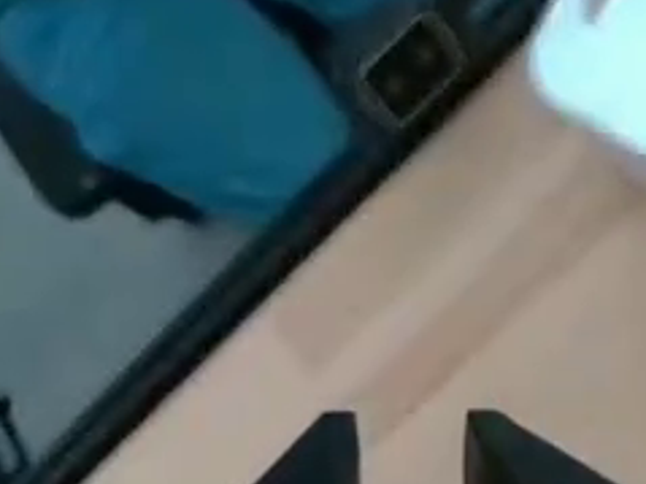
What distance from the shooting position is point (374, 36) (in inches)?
14.67

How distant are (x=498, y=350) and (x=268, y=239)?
130mm

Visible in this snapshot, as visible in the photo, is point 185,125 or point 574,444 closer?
point 574,444

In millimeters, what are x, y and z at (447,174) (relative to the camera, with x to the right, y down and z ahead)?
(56, -30, 398)

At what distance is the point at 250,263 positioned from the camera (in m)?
0.432

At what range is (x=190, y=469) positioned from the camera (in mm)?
418

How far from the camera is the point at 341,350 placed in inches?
15.57

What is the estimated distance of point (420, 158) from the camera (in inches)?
16.01

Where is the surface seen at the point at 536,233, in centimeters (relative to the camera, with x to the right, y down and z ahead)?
(8.9, -0.3, 36.7)

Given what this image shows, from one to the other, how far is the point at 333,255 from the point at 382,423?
0.084 meters

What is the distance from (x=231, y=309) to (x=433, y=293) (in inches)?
4.16

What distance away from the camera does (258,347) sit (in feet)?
1.374

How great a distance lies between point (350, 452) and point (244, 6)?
29.63 inches

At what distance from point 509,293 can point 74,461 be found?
0.242 m

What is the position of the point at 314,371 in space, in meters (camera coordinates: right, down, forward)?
(-0.004, 0.060, 0.399)

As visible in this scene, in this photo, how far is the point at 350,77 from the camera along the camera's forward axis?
37.4 cm

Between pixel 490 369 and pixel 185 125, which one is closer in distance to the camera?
pixel 490 369

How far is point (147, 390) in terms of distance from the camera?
441 millimetres

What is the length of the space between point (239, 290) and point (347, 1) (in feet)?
1.416

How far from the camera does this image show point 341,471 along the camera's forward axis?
0.286 feet

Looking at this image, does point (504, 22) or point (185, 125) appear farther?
point (185, 125)
